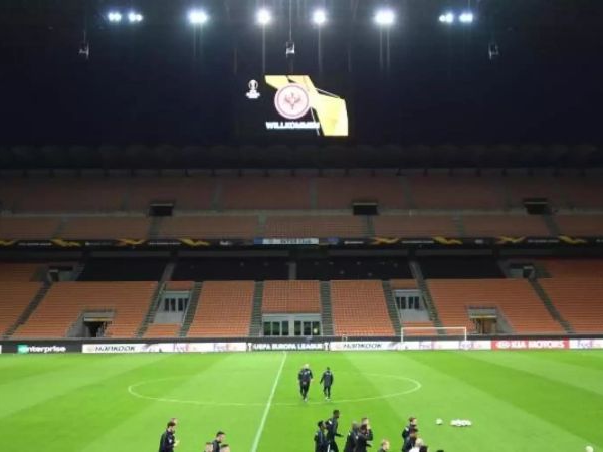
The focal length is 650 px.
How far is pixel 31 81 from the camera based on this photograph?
4741 centimetres

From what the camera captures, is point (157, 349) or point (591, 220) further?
point (591, 220)

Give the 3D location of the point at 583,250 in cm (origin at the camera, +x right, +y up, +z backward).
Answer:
(2629, -230, -5956)

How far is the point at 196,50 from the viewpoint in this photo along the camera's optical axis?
43321mm

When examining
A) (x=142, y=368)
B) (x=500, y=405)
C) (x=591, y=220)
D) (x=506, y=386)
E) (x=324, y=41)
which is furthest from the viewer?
(x=591, y=220)

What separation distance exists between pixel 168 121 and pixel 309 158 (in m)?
14.6

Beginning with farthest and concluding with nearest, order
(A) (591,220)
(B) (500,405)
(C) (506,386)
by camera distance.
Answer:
1. (A) (591,220)
2. (C) (506,386)
3. (B) (500,405)

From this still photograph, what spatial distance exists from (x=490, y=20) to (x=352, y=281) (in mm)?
25538

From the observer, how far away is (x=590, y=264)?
57440mm

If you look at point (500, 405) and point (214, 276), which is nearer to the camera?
point (500, 405)

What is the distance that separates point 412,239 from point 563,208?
53.6 feet

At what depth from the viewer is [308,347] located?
1773 inches

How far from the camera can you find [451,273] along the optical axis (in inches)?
2242

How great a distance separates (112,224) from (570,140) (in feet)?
140

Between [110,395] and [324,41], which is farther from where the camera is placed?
[324,41]

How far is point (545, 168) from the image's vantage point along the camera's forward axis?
64547 mm

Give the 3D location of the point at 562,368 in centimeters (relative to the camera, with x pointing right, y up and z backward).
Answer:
(1293, -705, -3169)

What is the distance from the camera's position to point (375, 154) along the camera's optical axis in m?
61.4

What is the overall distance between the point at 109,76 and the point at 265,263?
2151cm

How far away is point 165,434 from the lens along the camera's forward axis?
548 inches

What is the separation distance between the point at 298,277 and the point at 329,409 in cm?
3554

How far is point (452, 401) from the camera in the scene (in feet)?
73.8

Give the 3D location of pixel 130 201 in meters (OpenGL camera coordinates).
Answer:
(-16.58, 2.38, -63.18)
